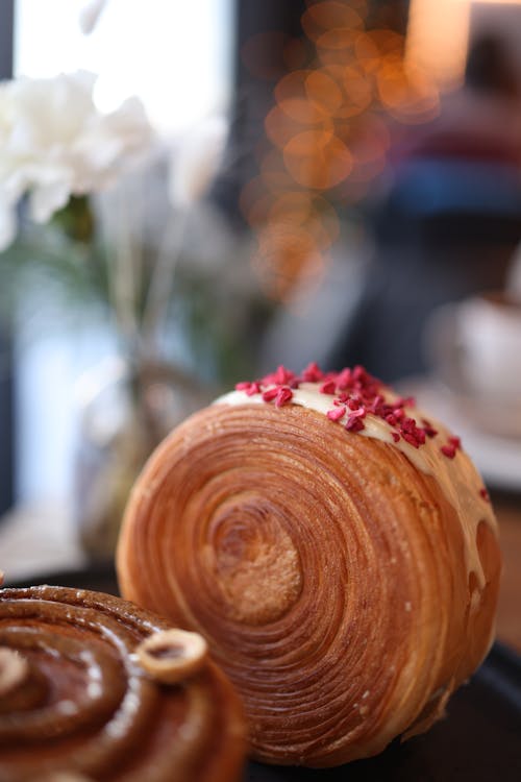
**To grasp the swirled croissant pastry near (x=320, y=559), what opening width is needed? Roughly is fine.**
The real-world width of the swirled croissant pastry near (x=320, y=559) is close to 9cm.

